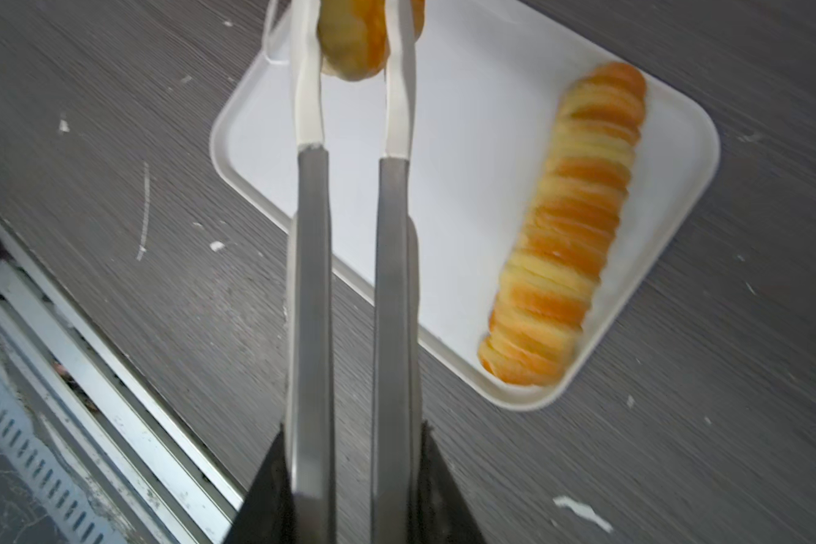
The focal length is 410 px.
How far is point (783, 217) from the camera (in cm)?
25.4
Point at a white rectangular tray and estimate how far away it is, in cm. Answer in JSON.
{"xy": [460, 148], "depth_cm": 29.7}
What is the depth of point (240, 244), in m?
0.329
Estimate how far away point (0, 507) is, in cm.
34.6
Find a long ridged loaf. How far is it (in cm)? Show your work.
Location: (567, 227)
Edges: (514, 385), (622, 63)
Apparent size = √((622 − 514)² + (385 − 63)²) = 340 px
Physical size ≈ 20.0 cm
Depth = focal length × physical size ÷ apparent size = 410 × 20.0 ÷ 340 = 24.1 cm
